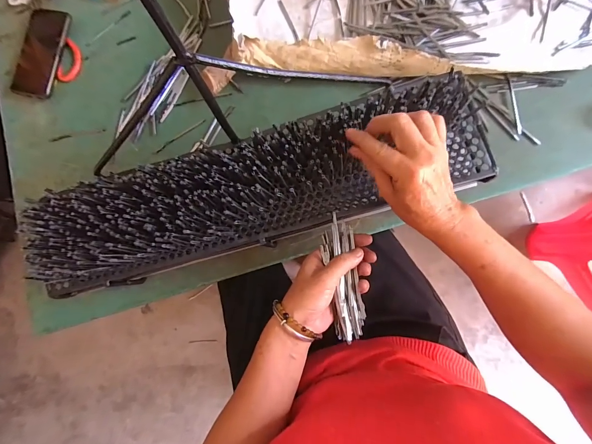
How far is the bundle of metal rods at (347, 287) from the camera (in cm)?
34.4
